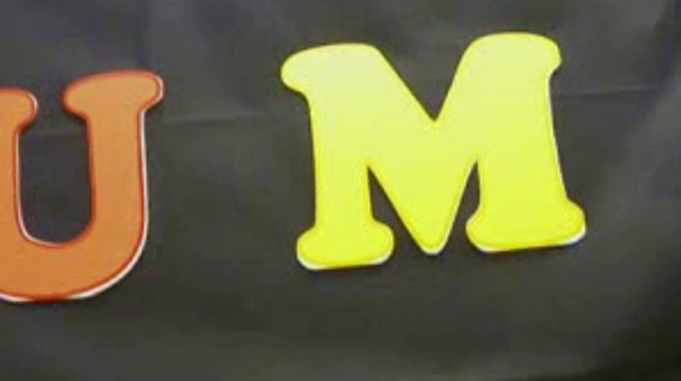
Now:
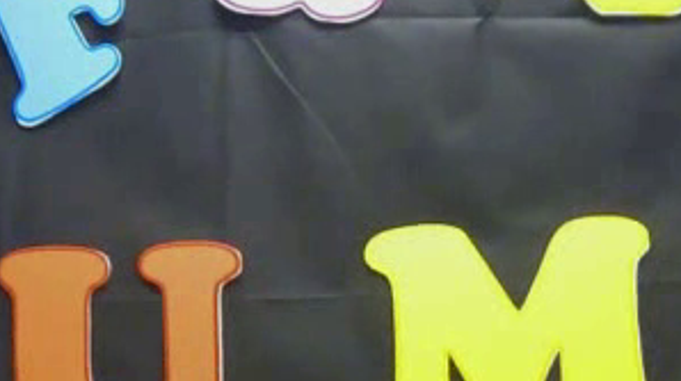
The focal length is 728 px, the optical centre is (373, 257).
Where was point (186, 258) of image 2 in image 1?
[109, 89]
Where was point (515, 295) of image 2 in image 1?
[430, 108]
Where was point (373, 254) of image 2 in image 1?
[290, 73]
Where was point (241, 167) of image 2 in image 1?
[160, 4]
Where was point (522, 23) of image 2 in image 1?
out of view
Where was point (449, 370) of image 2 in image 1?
[369, 182]
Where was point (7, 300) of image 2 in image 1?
out of view
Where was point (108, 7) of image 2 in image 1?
out of view
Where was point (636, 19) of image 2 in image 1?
out of view
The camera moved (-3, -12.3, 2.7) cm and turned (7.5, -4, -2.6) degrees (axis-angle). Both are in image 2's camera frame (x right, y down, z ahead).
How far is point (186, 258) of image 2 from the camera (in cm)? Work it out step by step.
In image 1: (109, 89)
Lens distortion: too large to triangulate
Depth ~ 79.1 cm
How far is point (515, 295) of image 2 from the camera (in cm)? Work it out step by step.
In image 1: (430, 108)
Lens distortion: too large to triangulate
Depth ~ 78.6 cm
